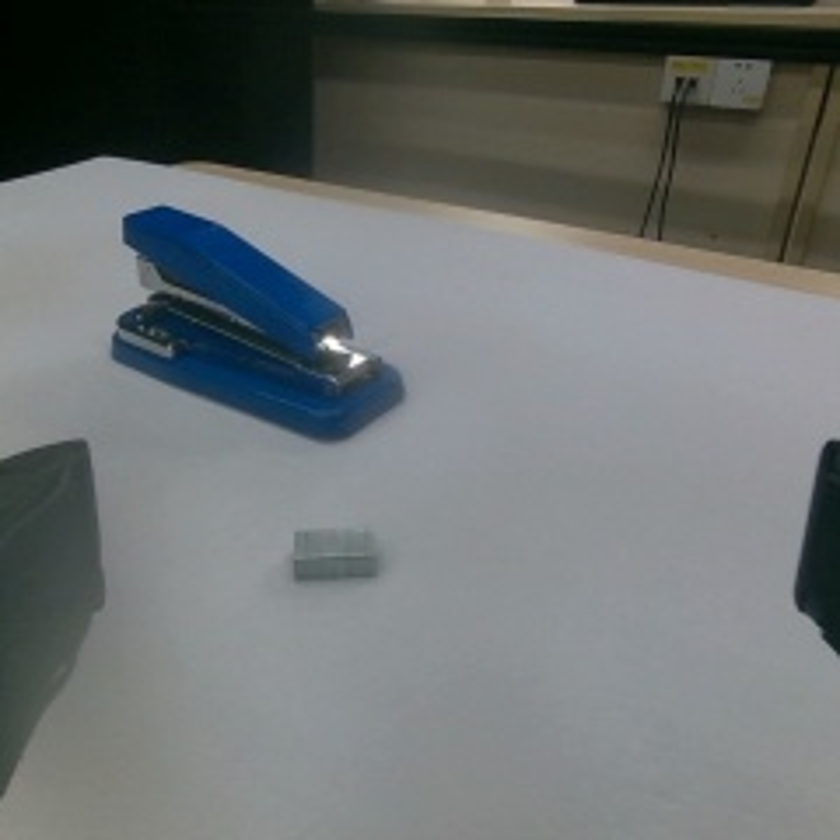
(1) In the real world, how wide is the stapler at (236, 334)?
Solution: 59 mm
